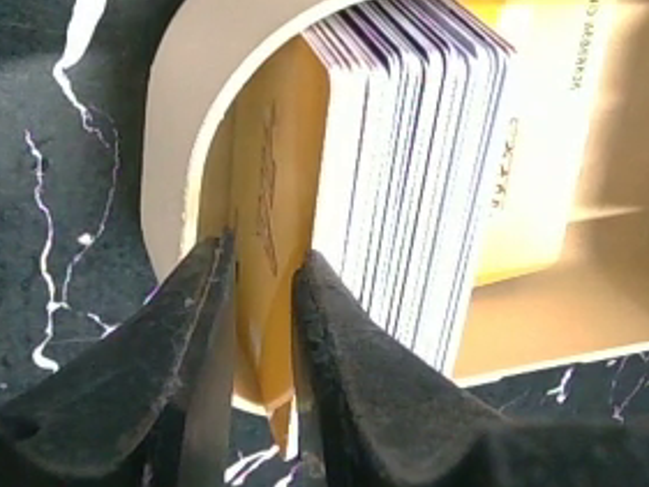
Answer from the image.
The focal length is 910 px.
What's the camera's distance to the surface at 151,213? Answer: approximately 187 mm
What's the camera's distance to the surface at 68,35? Answer: approximately 176 mm
What's the camera's distance to the surface at 590,243? Answer: approximately 247 mm
